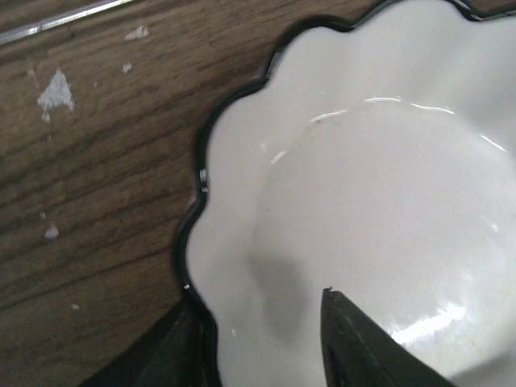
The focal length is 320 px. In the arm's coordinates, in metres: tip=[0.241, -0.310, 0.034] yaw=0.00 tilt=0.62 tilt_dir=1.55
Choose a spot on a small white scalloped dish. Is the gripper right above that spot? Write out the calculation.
Small white scalloped dish: at (363, 172)
Going straight down, the gripper lands at: (262, 301)
Error right in the picture ≈ 0.040 m
Error up in the picture ≈ 0.048 m
Picture right, in the arm's axes = (cos(yaw), sin(yaw)) = (cos(0.00), sin(0.00)) = (1.000, 0.000)
Picture up, in the arm's axes = (-sin(yaw), cos(yaw)) = (0.000, 1.000)
Move = error right · picture right + error up · picture up = 0.040 · (1.000, 0.000) + 0.048 · (0.000, 1.000) = (0.040, 0.048) m
Goal = tip + move = (0.241, -0.310) + (0.040, 0.048) = (0.281, -0.262) m
Distance to move = √(0.040² + 0.048²) = 0.062 m
Lined up (within 0.02 m)? 0.062 ≥ 0.02, so no
